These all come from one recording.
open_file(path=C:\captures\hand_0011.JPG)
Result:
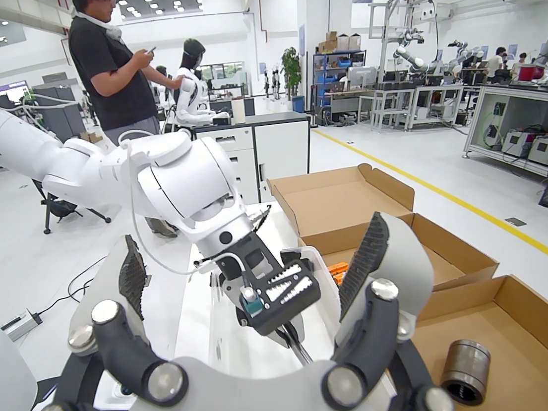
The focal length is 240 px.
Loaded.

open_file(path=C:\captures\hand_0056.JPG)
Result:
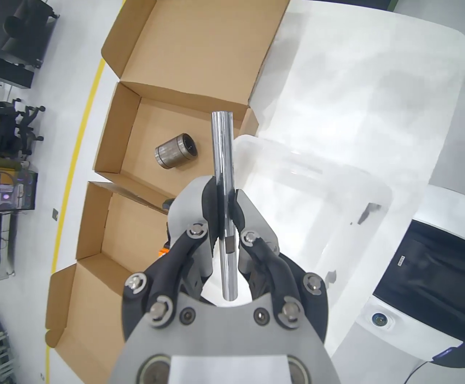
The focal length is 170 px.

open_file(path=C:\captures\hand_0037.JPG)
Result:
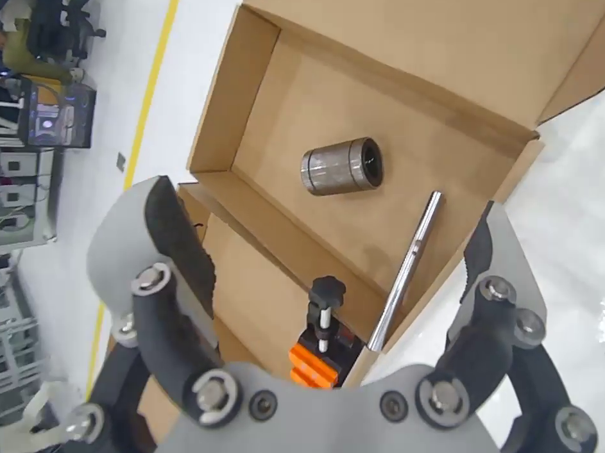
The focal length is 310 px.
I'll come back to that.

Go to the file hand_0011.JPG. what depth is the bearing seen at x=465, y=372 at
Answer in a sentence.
The bearing seen at x=465, y=372 has a depth from the camera of 0.281 m.
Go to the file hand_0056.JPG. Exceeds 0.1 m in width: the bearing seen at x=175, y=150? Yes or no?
no
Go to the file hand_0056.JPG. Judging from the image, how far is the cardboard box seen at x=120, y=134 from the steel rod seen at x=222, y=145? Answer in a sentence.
In the real scene, the cardboard box seen at x=120, y=134 and the steel rod seen at x=222, y=145 are separated by 0.399 m, point to point.
